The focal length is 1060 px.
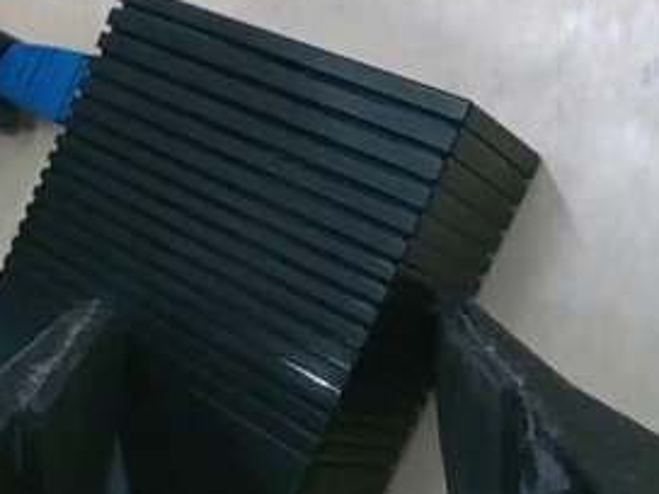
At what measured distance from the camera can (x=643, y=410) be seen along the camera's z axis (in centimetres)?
14.0

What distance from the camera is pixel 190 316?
0.479ft

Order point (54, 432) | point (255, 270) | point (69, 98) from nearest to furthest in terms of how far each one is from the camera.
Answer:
point (54, 432)
point (255, 270)
point (69, 98)

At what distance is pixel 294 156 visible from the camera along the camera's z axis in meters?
0.143

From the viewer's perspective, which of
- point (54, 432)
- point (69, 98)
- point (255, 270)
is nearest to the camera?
point (54, 432)

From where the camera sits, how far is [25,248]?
163 millimetres

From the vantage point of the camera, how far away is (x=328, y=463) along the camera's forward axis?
0.138 meters

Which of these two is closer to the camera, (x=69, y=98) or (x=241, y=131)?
(x=241, y=131)

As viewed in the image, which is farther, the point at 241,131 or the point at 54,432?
the point at 241,131

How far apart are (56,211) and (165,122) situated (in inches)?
0.93

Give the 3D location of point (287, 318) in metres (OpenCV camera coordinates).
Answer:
(-0.006, 0.009, 0.139)

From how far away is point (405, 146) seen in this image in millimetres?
136

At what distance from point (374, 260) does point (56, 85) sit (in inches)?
3.01

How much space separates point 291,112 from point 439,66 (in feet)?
0.108

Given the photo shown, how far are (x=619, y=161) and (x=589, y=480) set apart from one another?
6.7 centimetres

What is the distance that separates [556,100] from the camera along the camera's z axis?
0.155 m

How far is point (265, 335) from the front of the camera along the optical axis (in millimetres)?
140

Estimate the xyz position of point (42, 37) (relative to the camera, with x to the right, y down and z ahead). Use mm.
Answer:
(-59, -43, 212)

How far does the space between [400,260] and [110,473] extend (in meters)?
0.055

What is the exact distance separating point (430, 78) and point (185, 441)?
6.7cm

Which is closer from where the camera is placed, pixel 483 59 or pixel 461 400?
pixel 461 400

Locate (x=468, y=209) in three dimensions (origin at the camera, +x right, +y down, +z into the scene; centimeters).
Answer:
(1.9, -0.5, 14.3)

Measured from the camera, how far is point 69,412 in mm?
123
